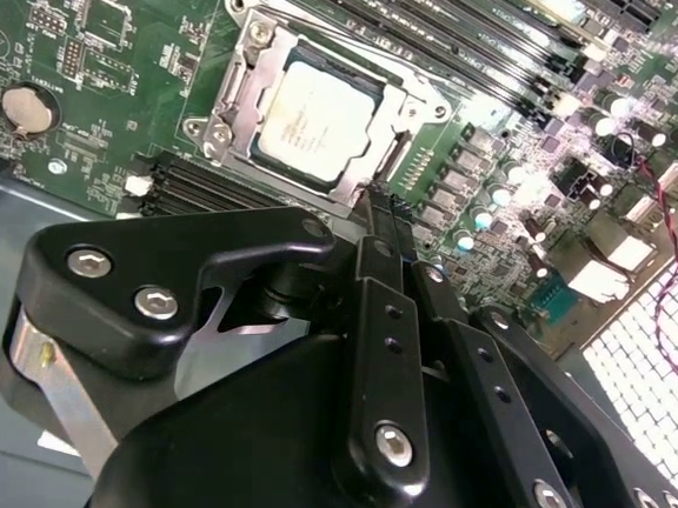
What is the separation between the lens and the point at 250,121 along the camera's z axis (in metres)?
0.199

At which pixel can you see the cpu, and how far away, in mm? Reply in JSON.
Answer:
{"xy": [317, 118], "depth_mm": 196}

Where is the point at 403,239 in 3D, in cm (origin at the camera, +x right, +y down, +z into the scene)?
(1.9, -0.4, 13.8)

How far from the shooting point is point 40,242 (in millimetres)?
71

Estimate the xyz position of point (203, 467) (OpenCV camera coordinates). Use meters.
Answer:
(-0.016, 0.026, 0.056)

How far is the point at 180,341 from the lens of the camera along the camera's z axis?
0.233 ft

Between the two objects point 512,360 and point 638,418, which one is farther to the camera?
point 638,418

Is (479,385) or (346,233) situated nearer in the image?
(479,385)

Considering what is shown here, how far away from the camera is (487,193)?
8.68 inches

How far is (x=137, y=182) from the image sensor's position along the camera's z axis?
20.4 centimetres

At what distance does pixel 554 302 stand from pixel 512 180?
80 mm

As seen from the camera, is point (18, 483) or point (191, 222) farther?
point (18, 483)

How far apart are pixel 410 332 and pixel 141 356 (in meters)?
0.047

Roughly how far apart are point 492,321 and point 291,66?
0.129 meters

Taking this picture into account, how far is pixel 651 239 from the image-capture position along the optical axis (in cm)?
21.3

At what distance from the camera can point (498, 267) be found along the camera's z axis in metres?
0.246

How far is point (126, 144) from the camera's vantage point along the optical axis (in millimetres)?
213

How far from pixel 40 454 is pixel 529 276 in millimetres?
227
